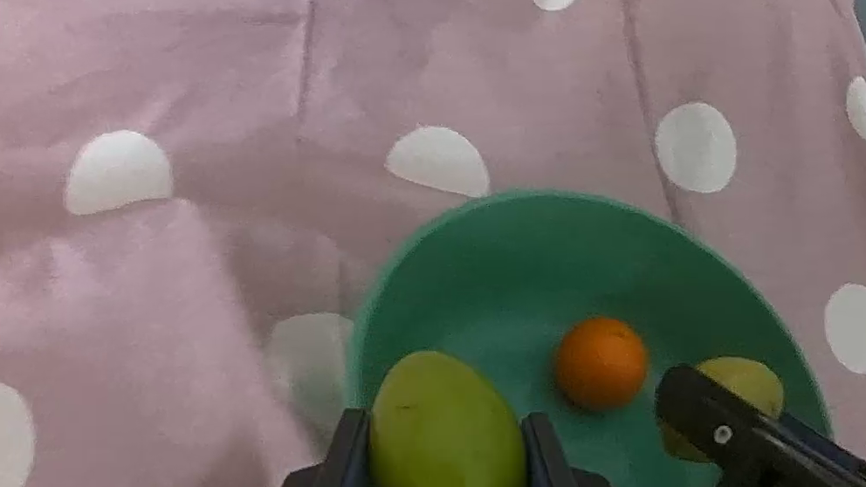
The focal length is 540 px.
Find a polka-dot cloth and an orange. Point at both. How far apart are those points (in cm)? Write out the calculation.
Polka-dot cloth: at (119, 71), depth ≈ 23.1 cm
Orange: at (599, 366), depth ≈ 23.4 cm
Offset in the image plane ≈ 29.0 cm
Depth offset = 23.4 − 23.1 = 0.3 cm
Straight-line distance = √(offset in the image plane² + depth offset²) = √(29.0² + 0.3²) = 29.0 cm
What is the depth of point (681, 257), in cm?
24.5
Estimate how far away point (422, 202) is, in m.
0.301
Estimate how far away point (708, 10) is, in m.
0.339
